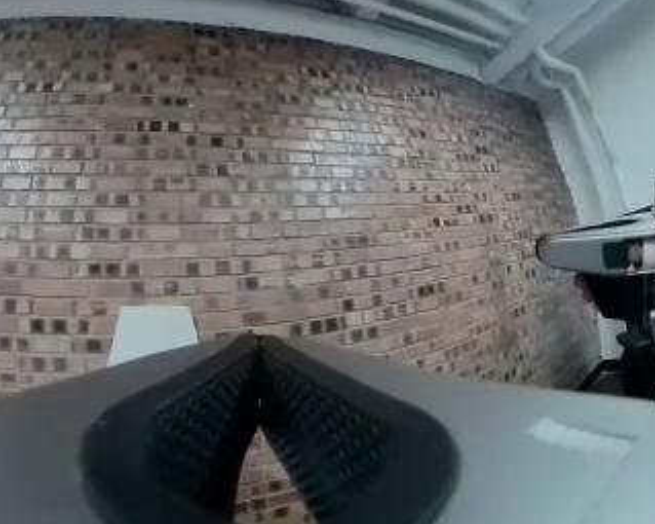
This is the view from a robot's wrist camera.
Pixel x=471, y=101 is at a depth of 192.8 centimeters.
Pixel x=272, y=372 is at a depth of 11.0 centimeters.
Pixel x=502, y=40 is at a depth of 189.2 centimeters.
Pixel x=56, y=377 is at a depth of 74.8 centimeters.
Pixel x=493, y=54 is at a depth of 206.2 centimeters.
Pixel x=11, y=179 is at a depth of 69.3 centimeters.
